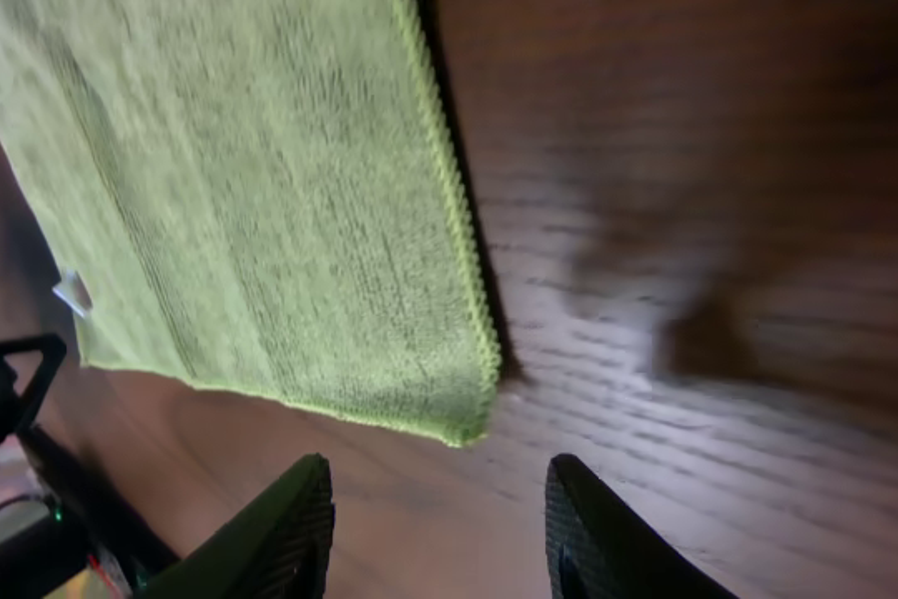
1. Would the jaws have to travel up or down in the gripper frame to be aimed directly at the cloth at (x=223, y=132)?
up
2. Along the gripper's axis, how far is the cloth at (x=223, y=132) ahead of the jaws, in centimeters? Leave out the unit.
9.2
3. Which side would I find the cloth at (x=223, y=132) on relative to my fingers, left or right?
left
